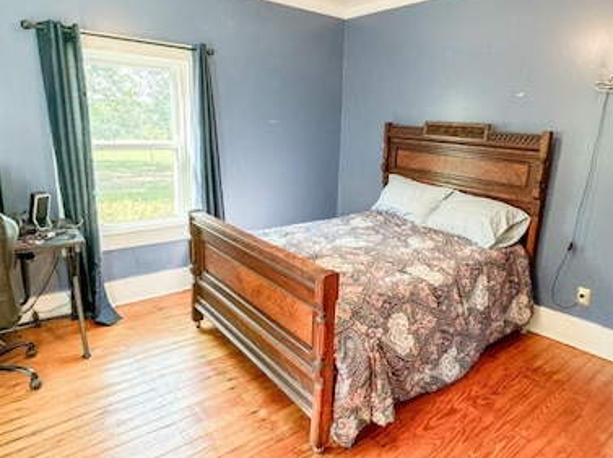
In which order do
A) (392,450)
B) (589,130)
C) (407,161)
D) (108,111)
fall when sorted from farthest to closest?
(407,161), (108,111), (589,130), (392,450)

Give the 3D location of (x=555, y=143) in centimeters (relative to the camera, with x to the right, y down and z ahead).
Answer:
(172, -60, 276)

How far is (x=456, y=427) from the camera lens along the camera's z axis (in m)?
2.09

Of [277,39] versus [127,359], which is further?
[277,39]

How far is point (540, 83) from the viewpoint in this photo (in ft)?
9.13

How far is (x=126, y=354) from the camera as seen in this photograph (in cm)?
271

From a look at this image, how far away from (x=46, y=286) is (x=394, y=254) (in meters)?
2.47

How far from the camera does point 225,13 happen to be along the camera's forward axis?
133 inches

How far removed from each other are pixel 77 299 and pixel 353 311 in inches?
70.5

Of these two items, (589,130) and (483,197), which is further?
(483,197)

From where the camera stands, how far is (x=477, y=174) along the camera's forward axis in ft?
10.4

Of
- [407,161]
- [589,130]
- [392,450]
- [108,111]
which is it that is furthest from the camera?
[407,161]

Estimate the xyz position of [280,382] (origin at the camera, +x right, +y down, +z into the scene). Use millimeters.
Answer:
(-122, 760, 2118)

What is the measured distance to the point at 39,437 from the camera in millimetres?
2027

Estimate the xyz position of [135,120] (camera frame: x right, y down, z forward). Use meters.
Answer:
(-1.32, -0.85, 3.26)

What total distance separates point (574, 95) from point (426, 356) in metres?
1.99

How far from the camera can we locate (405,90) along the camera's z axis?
3.68 meters

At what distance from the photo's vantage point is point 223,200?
3.65 meters

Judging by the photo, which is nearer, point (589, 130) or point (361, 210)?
point (589, 130)

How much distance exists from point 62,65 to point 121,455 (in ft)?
7.68

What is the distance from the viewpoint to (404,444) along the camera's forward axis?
1989mm

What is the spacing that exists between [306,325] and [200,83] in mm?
2274

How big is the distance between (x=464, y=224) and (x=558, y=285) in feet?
2.58
